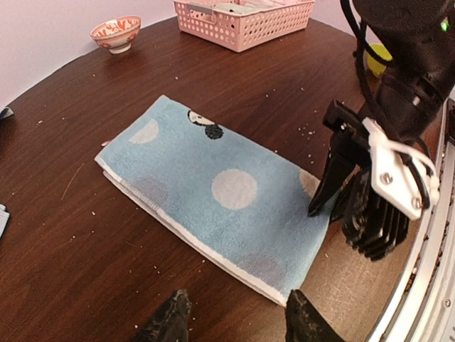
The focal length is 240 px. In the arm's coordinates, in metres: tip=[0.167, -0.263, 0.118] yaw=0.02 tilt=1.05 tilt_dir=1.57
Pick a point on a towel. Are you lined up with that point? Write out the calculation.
Towel: pixel (234, 199)
Going straight down, the gripper lands at: (230, 316)
Gap right in the picture ≈ 0.003 m
Gap up in the picture ≈ 0.105 m
Picture right, in the arm's axes = (cos(yaw), sin(yaw)) = (cos(0.02), sin(0.02)) = (1.000, 0.020)
Picture up, in the arm's axes = (-sin(yaw), cos(yaw)) = (-0.020, 1.000)
Move = gap right × picture right + gap up × picture up = 0.003 × (1.000, 0.020) + 0.105 × (-0.020, 1.000) = (0.001, 0.105) m
Target = tip + move = (0.167, -0.263) + (0.001, 0.105) = (0.168, -0.158) m
Distance to move = √(0.001² + 0.105²) = 0.105 m
Lined up (within 0.02 m)? 0.105 ≥ 0.02, so no
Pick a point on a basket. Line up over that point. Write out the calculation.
Basket: pixel (237, 32)
Going straight down, the gripper lands at: (230, 316)
Gap right in the picture ≈ 0.005 m
Gap up in the picture ≈ 0.421 m
Picture right, in the arm's axes = (cos(yaw), sin(yaw)) = (cos(0.02), sin(0.02)) = (1.000, 0.020)
Picture up, in the arm's axes = (-sin(yaw), cos(yaw)) = (-0.020, 1.000)
Move = gap right × picture right + gap up × picture up = 0.005 × (1.000, 0.020) + 0.421 × (-0.020, 1.000) = (-0.003, 0.421) m
Target = tip + move = (0.167, -0.263) + (-0.003, 0.421) = (0.164, 0.158) m
Distance to move = √((-0.003)² + 0.421²) = 0.421 m
Lined up to begin with (within 0.02 m)? 0.421 ≥ 0.02, so no
